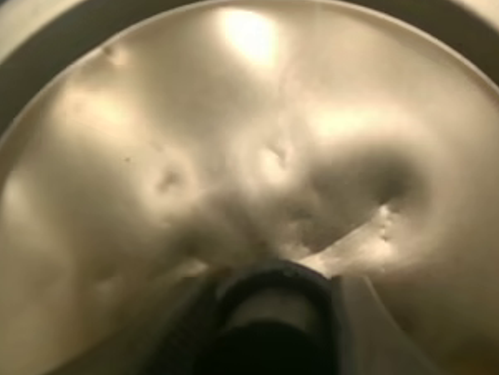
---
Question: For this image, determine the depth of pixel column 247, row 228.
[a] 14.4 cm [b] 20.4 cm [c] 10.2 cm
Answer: a

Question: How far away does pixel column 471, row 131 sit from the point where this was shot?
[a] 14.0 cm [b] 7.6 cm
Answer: a

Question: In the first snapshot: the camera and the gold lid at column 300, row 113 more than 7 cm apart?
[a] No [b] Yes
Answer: b

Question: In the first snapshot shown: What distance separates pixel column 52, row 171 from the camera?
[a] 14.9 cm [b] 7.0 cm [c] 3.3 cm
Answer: a

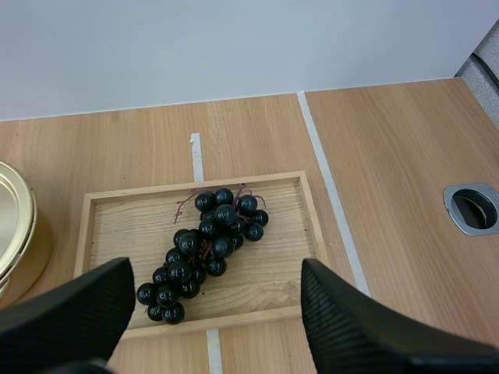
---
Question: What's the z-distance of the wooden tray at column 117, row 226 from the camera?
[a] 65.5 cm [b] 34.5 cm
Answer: b

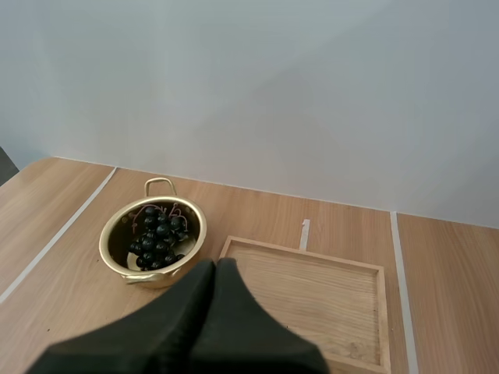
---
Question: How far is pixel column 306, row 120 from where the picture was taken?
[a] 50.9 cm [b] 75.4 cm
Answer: a

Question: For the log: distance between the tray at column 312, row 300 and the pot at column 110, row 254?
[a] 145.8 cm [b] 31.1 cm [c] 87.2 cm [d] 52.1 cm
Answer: b

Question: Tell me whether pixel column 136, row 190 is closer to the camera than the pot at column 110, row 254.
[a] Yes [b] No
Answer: b

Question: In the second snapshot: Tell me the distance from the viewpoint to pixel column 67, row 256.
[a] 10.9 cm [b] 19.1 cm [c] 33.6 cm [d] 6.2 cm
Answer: c

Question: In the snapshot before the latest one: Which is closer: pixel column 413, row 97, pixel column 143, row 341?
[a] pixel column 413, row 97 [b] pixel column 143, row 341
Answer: b

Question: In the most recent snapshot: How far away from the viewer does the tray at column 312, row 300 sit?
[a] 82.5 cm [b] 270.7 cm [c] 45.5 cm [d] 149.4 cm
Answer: c

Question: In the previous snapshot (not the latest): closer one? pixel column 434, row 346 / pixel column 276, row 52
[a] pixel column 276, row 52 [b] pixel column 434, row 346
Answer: b

